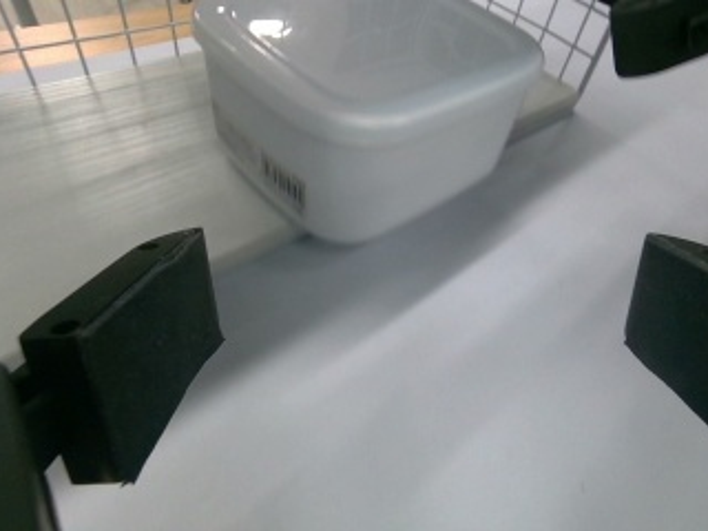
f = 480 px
| how much farther pixel (454,235) is than pixel (32,293) (metres) | 0.062 |
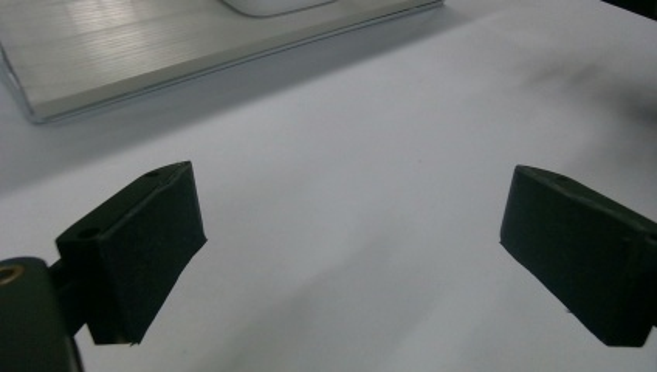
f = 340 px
| how much farther pixel (161,89) is than pixel (399,278) (metres) | 0.067 |
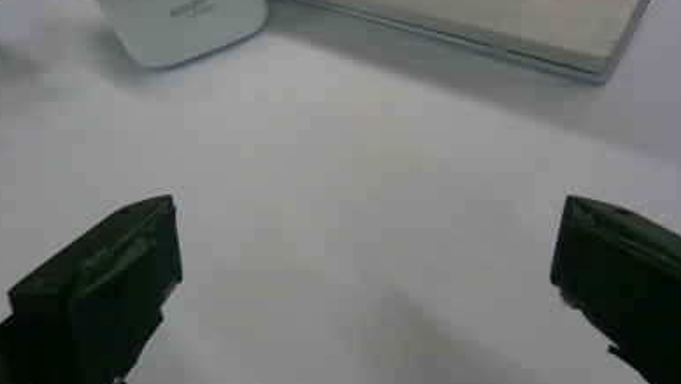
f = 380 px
| how much farther pixel (2,85) is than pixel (158,155) (metres) | 0.064 |
